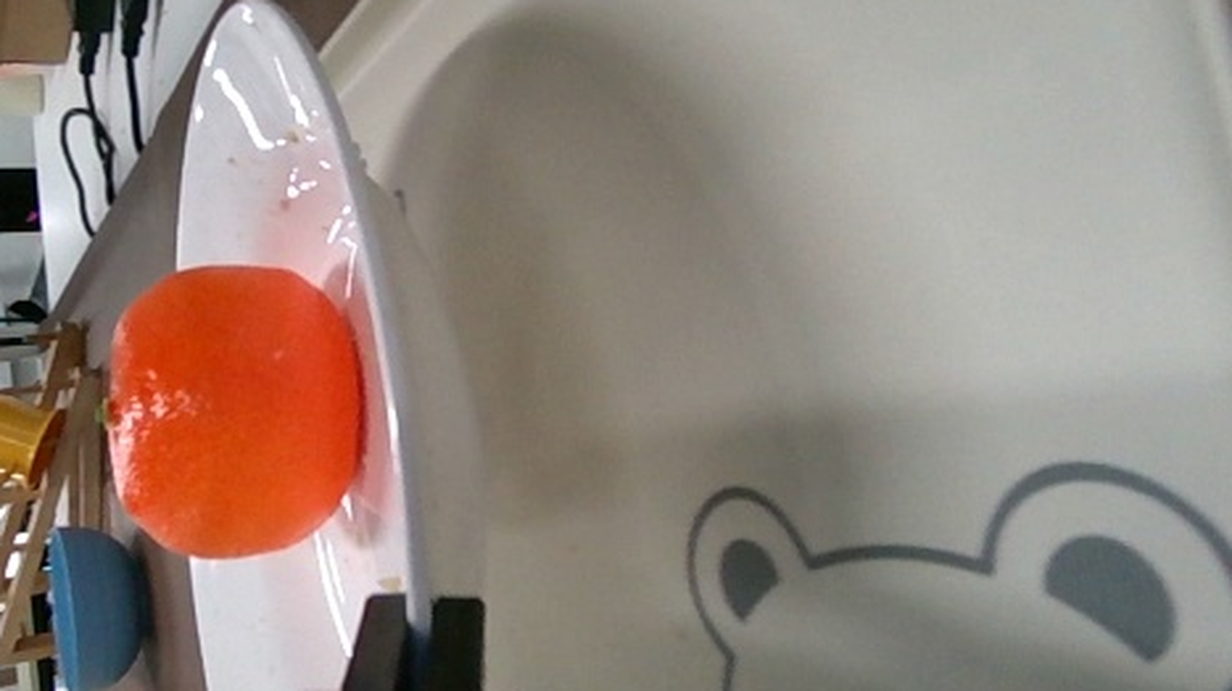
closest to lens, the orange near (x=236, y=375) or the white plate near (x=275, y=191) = the orange
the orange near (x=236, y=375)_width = 5.7 centimetres
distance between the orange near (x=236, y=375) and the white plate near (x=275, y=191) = 6.2 centimetres
